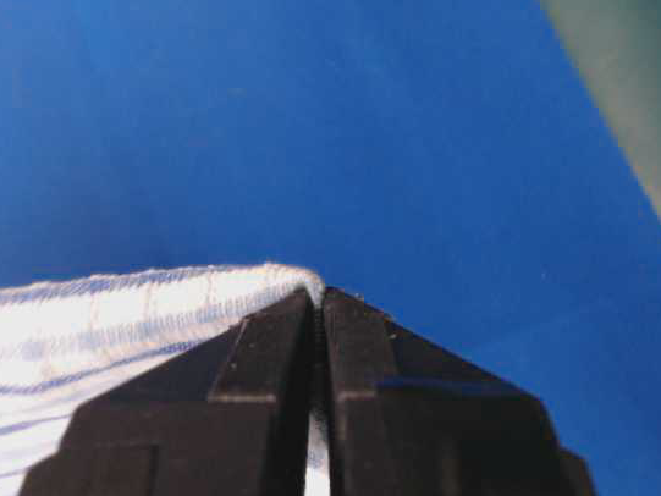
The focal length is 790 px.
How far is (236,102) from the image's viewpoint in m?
0.39

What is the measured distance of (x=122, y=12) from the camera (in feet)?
1.35

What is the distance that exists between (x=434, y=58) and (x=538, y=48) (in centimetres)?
5.5

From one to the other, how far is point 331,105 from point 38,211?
0.483 feet

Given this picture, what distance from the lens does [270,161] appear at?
0.38m

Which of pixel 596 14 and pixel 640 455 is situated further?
pixel 596 14

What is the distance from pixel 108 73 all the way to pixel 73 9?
0.151 ft

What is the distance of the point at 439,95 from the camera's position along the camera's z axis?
39.9cm

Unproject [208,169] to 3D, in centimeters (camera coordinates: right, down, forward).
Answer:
(-5.7, -3.7, 37.4)

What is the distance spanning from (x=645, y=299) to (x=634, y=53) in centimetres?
13.2

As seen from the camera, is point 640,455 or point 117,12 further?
point 117,12

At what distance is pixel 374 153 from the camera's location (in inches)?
15.05

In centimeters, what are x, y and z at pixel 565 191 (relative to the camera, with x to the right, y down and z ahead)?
(11.1, -2.7, 37.9)

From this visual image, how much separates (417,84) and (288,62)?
65 mm

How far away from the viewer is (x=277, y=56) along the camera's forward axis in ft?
1.33

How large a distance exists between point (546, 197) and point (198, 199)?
16.3 cm

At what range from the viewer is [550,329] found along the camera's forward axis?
349mm

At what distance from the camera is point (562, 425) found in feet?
1.09

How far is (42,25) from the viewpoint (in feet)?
1.33

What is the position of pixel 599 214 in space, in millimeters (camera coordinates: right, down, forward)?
(126, -16, 375)
